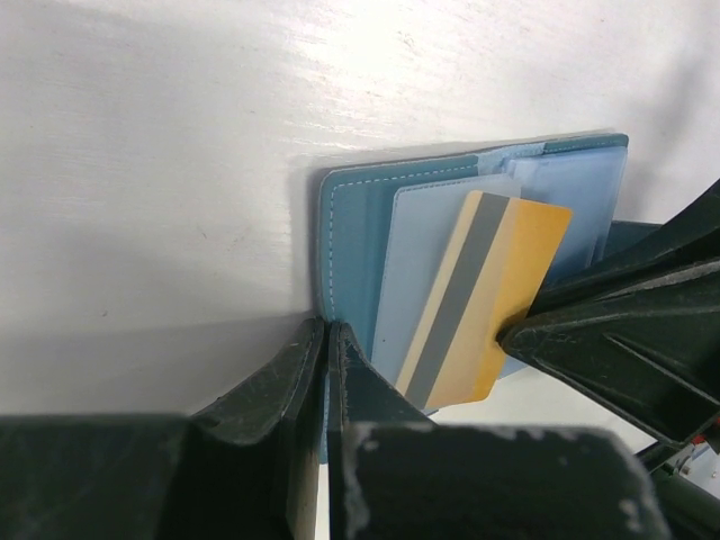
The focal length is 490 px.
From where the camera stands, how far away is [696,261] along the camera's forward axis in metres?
0.19

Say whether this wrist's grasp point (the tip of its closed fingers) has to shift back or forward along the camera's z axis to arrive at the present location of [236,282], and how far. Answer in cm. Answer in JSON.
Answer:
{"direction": "back", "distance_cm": 1.9}

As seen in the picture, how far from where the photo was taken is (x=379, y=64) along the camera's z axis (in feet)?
0.44

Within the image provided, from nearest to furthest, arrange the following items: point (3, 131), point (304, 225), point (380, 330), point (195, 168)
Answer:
point (3, 131) < point (195, 168) < point (304, 225) < point (380, 330)

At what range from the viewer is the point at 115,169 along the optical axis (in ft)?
0.34

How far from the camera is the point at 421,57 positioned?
0.14m

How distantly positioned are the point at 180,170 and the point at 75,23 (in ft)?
0.11

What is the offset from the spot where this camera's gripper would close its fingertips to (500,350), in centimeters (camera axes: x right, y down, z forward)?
(6.4, 1.4, 4.6)

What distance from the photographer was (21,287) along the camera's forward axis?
9.9 cm

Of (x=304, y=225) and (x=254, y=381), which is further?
(x=304, y=225)

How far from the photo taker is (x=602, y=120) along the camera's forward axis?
21.1cm

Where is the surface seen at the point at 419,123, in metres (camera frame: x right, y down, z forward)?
(0.018, -0.045, 0.150)

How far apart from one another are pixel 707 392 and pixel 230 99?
0.632 feet

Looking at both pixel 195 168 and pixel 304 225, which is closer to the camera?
pixel 195 168

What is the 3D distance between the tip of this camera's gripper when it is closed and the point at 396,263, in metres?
0.03

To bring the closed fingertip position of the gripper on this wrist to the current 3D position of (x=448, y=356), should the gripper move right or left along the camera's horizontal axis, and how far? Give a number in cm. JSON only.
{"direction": "right", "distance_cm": 4.2}

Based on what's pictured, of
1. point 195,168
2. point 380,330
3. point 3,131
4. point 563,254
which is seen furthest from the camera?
point 563,254

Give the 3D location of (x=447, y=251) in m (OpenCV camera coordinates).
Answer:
(0.029, -0.006, 0.166)

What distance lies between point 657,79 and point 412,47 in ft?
0.50

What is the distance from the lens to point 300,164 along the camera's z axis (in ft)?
0.43

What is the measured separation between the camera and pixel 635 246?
0.664ft

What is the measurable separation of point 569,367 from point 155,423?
183 millimetres

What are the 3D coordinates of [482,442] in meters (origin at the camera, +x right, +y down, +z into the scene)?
(0.008, 0.012, 0.033)

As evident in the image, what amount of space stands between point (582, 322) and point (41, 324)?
0.17m

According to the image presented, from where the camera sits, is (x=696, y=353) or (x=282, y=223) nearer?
(x=282, y=223)

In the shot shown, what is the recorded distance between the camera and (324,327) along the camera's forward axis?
13.3 cm

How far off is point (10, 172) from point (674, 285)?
20.4 cm
